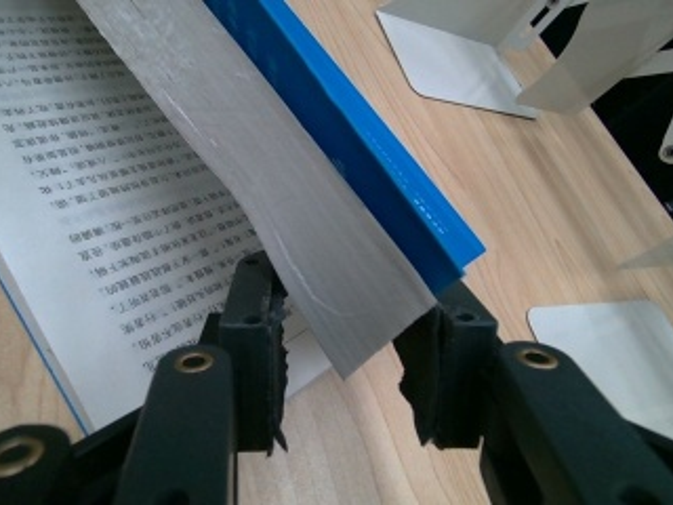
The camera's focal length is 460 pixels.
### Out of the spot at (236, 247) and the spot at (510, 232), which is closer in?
spot at (236, 247)

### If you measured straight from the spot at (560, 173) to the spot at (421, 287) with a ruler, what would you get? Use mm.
315

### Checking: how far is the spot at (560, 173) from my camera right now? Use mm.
354

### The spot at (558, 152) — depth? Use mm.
371

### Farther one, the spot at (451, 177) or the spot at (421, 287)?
spot at (451, 177)

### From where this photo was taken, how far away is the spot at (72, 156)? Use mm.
163

